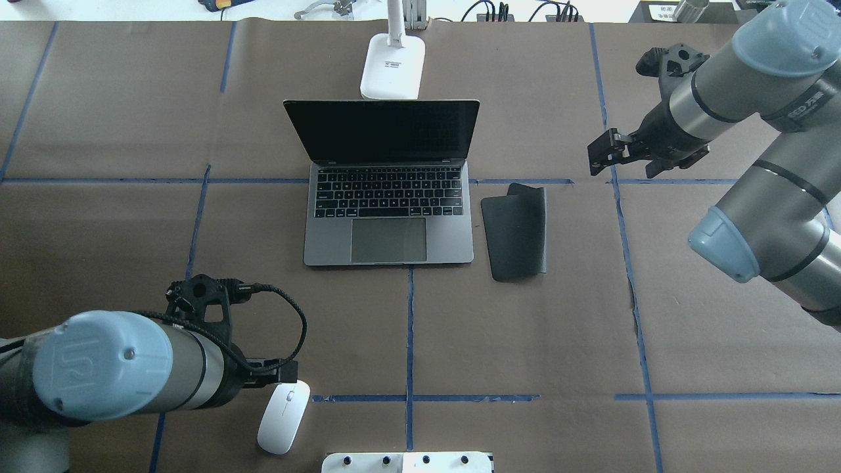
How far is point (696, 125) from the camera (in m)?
0.52
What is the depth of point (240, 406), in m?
0.75
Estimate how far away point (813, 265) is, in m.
0.44
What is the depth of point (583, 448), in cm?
73.4
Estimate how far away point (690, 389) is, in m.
0.76
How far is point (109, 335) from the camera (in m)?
0.32
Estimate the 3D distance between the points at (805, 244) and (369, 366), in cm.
60.3
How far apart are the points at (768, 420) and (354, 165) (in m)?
0.84
